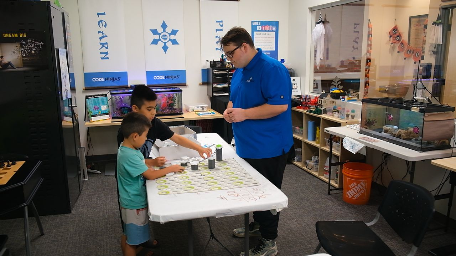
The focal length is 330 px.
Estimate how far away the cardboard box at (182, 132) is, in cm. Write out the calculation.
Endpoints: (169, 126), (196, 137)
True size ≈ 27.7 cm
Size in pixels = √((196 - 169)² + (137 - 126)²) = 29 px
Depth = focal length · true size / size in pixels = 330 · 27.7 / 29 = 315.2 cm
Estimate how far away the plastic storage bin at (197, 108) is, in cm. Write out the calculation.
Endpoints: (184, 108), (208, 106)
True size ≈ 35.0 cm
Size in pixels = √((208 - 184)² + (108 - 106)²) = 24 px
Depth = focal length · true size / size in pixels = 330 · 35.0 / 24 = 481.2 cm
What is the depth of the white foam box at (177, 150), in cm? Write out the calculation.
Endpoints: (151, 149), (200, 143)
True size ≈ 35.9 cm
Size in pixels = √((200 - 151)² + (149 - 143)²) = 49 px
Depth = focal length · true size / size in pixels = 330 · 35.9 / 49 = 241.8 cm
